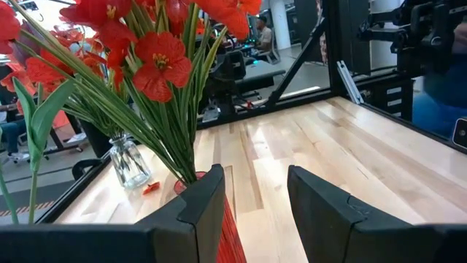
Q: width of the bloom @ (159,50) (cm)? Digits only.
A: 2.5
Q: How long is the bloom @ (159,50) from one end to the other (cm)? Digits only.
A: 3.7
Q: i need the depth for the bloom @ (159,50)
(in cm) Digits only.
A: 12.5
